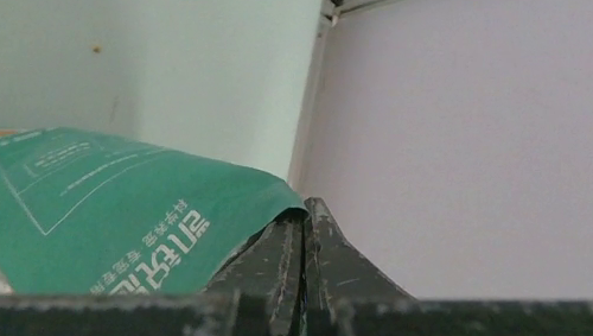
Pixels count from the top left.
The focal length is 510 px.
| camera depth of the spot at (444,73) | 63.7 cm |
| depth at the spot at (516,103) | 55.8 cm |
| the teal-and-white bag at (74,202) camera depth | 18.5 cm |
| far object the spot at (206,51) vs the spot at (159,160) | the spot at (206,51) |
